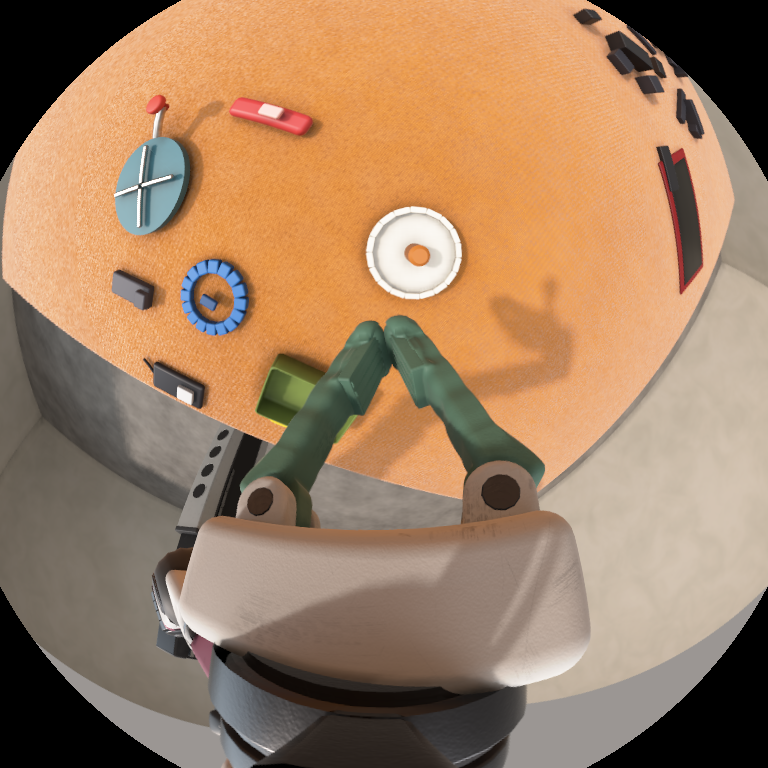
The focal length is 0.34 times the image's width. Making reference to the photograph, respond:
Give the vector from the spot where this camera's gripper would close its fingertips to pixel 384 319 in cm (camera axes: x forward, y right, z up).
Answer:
(22.9, -0.2, 6.9)

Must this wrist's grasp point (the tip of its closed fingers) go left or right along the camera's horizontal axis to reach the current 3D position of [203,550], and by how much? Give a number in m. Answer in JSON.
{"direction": "left", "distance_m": 0.044}

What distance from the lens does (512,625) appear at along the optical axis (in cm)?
2.4

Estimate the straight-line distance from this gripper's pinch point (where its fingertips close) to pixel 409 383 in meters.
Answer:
0.036

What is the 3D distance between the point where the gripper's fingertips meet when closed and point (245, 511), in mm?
102

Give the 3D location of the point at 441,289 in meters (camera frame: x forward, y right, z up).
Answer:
(0.320, 0.075, 0.123)

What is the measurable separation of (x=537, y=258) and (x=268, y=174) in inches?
15.52

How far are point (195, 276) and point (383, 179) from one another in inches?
11.13

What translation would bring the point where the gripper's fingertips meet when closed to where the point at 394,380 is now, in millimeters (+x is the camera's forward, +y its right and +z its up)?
(291, 15, -17)

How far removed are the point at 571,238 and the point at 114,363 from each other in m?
0.886

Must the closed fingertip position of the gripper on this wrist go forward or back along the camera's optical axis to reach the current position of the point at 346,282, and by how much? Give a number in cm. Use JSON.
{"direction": "forward", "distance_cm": 19.4}

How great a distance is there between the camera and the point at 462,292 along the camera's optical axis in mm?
348

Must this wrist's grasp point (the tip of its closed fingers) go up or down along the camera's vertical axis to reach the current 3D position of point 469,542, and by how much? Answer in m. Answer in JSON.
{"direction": "down", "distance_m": 0.049}

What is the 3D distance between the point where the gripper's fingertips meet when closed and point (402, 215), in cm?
22.8

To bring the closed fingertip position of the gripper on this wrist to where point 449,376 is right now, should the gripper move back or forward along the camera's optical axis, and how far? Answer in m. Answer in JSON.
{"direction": "back", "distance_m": 0.045}

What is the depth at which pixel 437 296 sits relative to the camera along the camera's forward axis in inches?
13.74

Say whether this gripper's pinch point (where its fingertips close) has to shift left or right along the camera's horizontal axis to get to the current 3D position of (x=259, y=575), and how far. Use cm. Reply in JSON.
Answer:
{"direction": "left", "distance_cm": 2.6}

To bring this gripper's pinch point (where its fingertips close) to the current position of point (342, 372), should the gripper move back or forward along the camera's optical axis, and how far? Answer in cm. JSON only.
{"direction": "back", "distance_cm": 3.1}

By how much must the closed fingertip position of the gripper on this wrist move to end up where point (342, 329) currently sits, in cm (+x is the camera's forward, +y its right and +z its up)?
(23.2, -6.2, 5.6)

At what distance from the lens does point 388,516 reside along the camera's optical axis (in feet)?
7.133
